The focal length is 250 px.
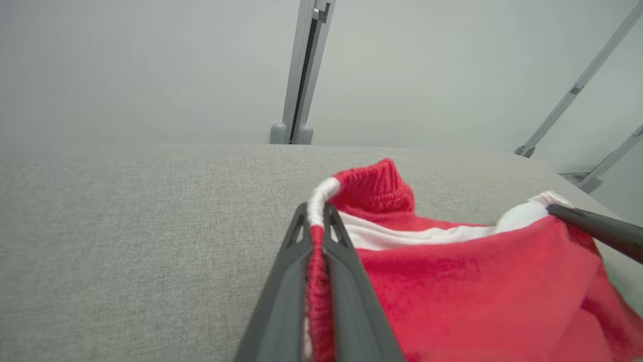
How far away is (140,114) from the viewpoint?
51.6 centimetres

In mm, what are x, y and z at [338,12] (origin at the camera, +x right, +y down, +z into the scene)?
(31, -369, 503)

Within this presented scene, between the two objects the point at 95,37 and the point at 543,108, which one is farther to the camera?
the point at 543,108

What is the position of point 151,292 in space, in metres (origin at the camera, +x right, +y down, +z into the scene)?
(-0.101, 0.060, 0.141)

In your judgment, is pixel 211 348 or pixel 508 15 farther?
pixel 508 15

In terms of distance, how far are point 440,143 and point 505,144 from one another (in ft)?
1.193

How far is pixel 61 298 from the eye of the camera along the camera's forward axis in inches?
5.01

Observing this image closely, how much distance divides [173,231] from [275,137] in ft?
1.662

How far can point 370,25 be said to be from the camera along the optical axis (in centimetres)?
53.9

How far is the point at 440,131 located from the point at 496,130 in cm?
27.3

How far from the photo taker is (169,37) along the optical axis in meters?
0.444

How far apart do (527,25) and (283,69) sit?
0.689 m

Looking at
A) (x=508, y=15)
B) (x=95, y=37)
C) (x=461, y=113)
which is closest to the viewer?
(x=95, y=37)

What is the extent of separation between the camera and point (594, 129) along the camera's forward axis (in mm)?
1149

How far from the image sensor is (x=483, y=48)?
2.165 feet

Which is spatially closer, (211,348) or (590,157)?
(211,348)

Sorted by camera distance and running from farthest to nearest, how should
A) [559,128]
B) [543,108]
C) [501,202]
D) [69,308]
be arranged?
1. [559,128]
2. [543,108]
3. [501,202]
4. [69,308]

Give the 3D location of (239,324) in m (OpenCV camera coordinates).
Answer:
(-0.048, 0.076, 0.139)

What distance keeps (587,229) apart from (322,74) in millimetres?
540

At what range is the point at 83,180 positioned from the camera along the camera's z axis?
199 millimetres

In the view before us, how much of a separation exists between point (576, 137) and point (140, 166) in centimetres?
169.2

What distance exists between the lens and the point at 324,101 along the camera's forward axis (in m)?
0.632

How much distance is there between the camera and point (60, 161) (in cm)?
21.3
